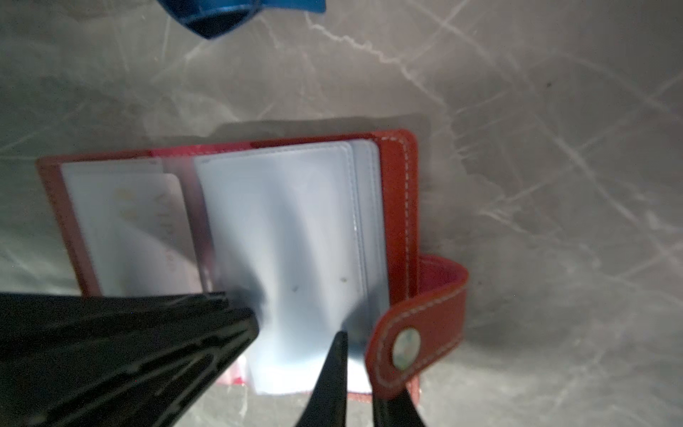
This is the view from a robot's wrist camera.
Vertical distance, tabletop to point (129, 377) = 38 mm
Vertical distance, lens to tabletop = 78 mm
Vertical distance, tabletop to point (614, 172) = 0 mm
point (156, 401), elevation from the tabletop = 34 mm
